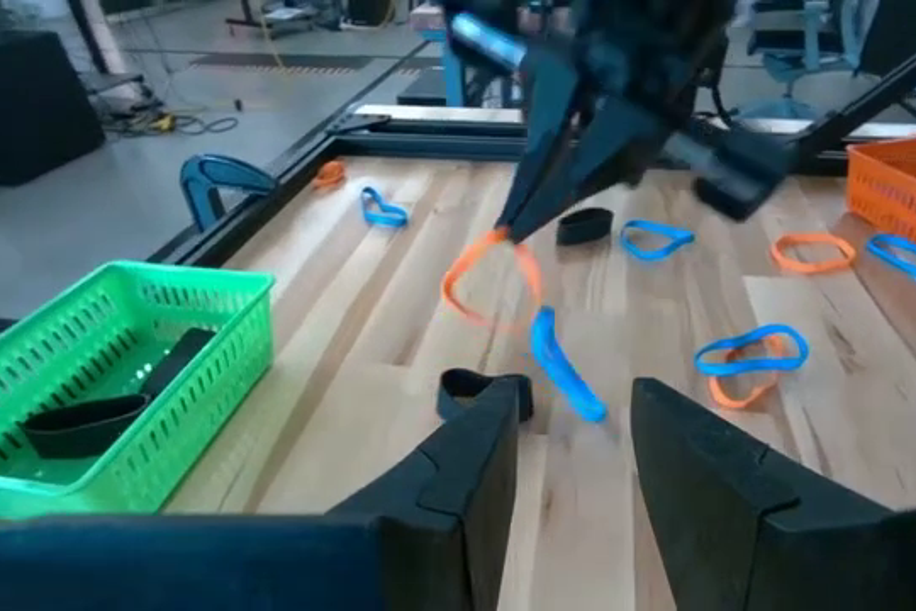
Measured left/right from the fingertips, the green rectangular basket at 114,367 sits 26 centimeters left.
The approach-axis offset between the TCP and the green rectangular basket at 114,367 is 20 centimeters.
